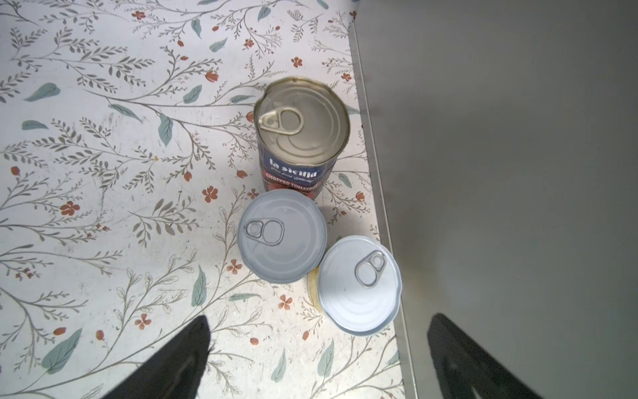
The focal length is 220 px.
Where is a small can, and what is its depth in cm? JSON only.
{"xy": [302, 121], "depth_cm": 17.1}
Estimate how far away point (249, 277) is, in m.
0.230
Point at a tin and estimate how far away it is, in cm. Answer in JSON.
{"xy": [282, 230], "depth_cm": 18.9}
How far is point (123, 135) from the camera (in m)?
0.248
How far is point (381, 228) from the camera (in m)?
0.266
